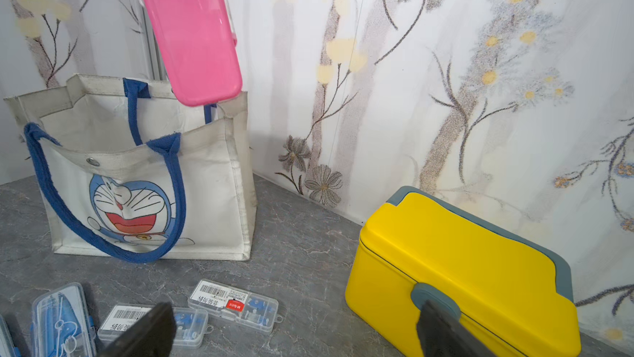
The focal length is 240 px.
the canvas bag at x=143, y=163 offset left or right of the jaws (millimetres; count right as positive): -169
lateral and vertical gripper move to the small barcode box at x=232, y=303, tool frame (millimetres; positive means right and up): -86, -214
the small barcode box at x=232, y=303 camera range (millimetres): 347
